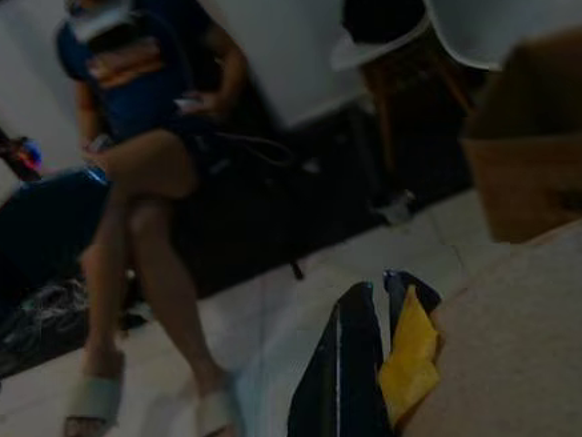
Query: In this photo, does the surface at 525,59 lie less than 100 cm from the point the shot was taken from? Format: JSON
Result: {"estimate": true}
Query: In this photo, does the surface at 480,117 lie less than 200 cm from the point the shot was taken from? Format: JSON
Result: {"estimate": true}
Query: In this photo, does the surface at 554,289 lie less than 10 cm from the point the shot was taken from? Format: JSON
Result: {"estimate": true}
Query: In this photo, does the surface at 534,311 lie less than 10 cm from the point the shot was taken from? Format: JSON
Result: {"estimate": true}
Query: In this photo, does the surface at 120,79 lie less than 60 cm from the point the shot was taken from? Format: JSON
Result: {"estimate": false}
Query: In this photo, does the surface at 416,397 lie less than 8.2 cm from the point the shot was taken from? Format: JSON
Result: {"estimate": true}
